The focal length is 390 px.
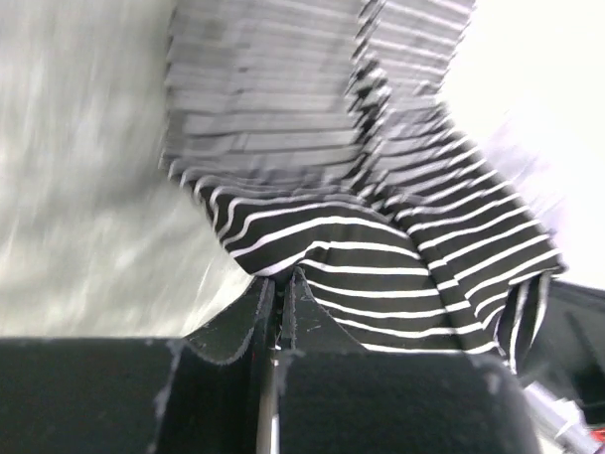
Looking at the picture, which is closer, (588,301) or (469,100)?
(588,301)

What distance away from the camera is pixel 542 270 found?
22.3 centimetres

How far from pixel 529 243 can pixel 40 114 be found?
0.250 metres

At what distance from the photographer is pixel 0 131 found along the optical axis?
0.136 meters

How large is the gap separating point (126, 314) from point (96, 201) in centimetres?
7.3

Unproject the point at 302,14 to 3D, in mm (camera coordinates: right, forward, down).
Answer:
(0, 181, -99)

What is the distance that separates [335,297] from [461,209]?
0.107 meters

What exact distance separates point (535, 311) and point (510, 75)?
0.207m

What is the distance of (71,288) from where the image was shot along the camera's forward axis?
0.601ft

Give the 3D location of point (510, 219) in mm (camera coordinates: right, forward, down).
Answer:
(126, 235, -5)

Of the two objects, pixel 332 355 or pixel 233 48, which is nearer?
pixel 332 355

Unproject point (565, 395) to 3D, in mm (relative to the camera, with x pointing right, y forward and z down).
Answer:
(153, 224, 98)

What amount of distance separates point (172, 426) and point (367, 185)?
0.212 m

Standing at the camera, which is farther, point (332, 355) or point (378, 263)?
point (378, 263)

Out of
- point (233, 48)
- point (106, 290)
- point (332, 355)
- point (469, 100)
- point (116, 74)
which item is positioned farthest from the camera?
point (469, 100)

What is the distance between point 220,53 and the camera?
6.57 inches

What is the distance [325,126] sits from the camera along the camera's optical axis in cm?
21.7

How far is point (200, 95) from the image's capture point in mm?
171

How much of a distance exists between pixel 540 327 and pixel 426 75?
0.169 meters

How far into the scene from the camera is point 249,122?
190 mm

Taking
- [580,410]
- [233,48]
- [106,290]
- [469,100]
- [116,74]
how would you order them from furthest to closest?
[469,100]
[580,410]
[106,290]
[233,48]
[116,74]

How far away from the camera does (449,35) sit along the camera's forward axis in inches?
9.75

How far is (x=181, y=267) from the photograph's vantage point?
0.715 ft
